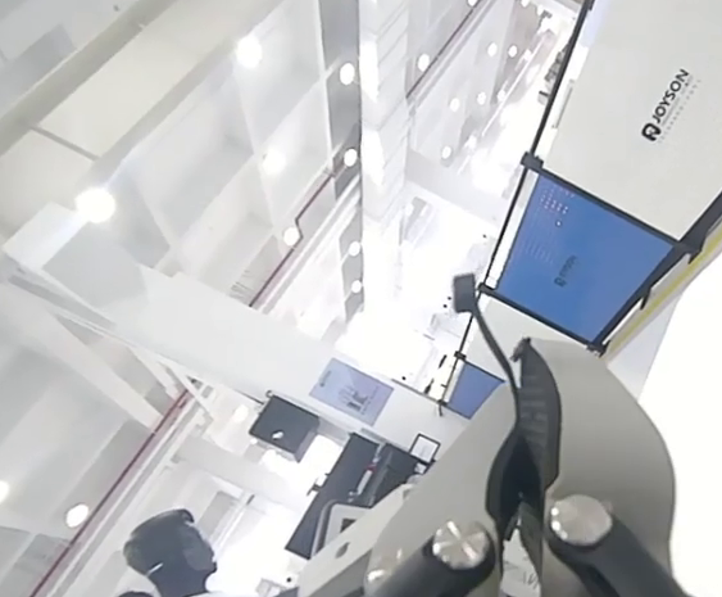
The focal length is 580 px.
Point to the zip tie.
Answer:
[467,292]

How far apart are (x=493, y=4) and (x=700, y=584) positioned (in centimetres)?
670.1

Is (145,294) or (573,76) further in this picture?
(145,294)

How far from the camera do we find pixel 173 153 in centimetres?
464.4

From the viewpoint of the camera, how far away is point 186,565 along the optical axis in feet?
4.58

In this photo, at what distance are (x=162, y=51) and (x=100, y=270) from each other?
1274 millimetres

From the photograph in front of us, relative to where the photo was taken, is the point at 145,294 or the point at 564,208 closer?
the point at 564,208

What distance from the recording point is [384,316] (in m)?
6.28

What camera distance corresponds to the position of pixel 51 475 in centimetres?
505.9

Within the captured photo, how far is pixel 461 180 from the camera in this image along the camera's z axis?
6.16 metres

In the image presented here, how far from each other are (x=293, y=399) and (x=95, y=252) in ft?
4.29

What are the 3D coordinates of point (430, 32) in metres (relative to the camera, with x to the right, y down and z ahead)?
(0.755, -2.516, 6.002)

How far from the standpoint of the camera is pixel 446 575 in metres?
0.08

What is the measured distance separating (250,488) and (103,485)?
105.5cm

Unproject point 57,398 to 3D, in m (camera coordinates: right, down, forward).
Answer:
(-1.949, 0.761, 4.851)

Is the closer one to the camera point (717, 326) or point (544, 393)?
point (544, 393)

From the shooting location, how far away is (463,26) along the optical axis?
6134 millimetres

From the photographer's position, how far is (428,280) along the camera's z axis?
6.26m
